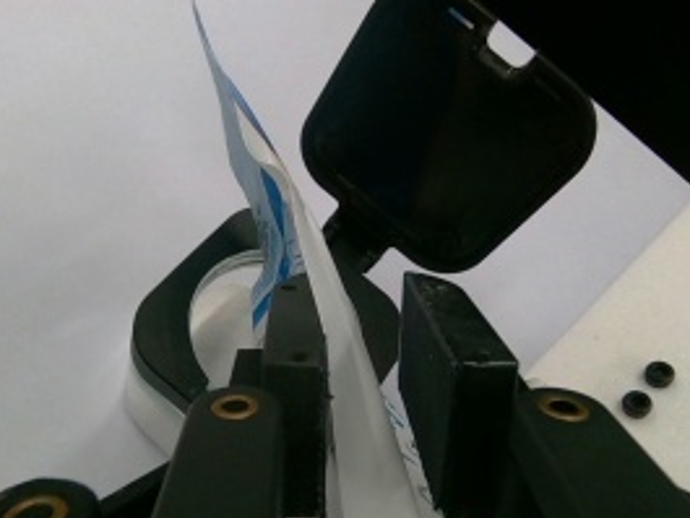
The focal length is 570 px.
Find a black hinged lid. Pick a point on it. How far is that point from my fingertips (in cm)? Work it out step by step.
Where the fingertips would meet: at (357, 322), depth ≈ 11.2 cm
Black hinged lid: at (446, 136), depth ≈ 16.5 cm
Forward = object depth - fingertip depth = 16.5 - 11.2 = 5.3 cm
Right of the fingertips ≈ 3.1 cm
Down from the fingertips ≈ -5.4 cm
Straight-line distance = √(forward² + right² + down²) = √(5.3² + 3.1² + (-5.4)²) = 8.2 cm
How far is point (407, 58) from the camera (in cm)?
15.9
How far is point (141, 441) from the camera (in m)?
0.23
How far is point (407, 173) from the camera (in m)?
0.18
